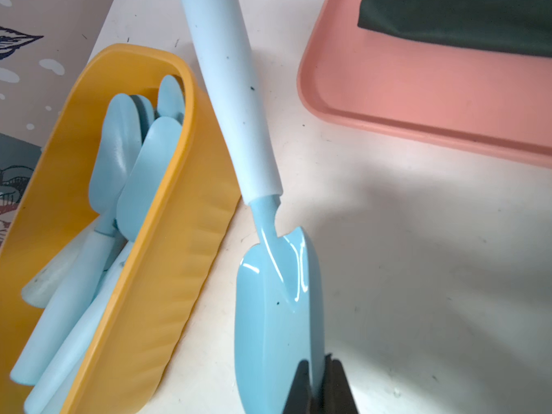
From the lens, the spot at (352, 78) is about 0.171 m away.
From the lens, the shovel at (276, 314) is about 0.121 m away.
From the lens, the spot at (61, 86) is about 0.483 m away.
